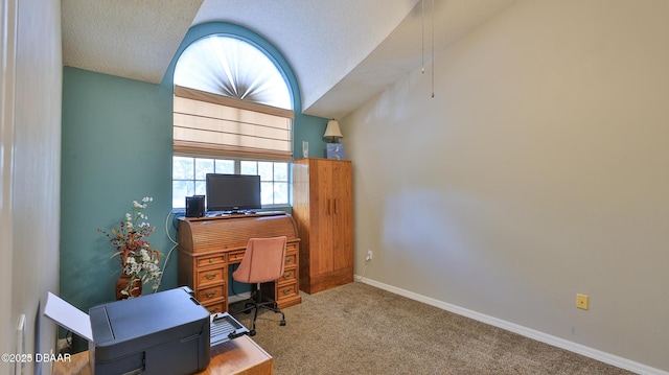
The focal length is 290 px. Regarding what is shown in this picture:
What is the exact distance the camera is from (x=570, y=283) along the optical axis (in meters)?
2.40

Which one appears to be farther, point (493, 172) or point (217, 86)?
point (217, 86)

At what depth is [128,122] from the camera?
273 centimetres

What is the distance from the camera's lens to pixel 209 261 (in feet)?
9.08

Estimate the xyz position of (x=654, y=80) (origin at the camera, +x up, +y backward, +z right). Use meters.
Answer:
(0.76, -2.07, 2.28)

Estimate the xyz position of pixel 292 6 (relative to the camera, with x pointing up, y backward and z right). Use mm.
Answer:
(1918, -3090, -449)

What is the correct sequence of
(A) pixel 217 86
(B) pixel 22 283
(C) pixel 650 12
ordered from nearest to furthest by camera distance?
1. (B) pixel 22 283
2. (C) pixel 650 12
3. (A) pixel 217 86

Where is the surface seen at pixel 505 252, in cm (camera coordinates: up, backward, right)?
(-61, -275, 161)

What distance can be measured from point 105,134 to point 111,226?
0.83 m

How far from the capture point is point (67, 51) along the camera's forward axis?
2285mm

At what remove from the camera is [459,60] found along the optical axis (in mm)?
3094

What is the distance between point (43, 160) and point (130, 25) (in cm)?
148

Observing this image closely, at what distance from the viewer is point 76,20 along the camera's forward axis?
2.04m

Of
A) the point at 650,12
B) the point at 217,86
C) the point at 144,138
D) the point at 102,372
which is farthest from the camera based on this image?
the point at 217,86

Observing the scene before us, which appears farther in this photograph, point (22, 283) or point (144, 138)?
point (144, 138)

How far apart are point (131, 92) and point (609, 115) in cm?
408

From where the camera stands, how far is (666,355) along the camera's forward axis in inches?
79.4

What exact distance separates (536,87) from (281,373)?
124 inches

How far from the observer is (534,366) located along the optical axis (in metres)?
2.17

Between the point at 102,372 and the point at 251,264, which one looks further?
the point at 251,264

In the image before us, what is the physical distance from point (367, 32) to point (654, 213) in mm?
2799

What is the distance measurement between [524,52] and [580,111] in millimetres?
729

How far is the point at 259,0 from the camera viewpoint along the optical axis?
3.08m
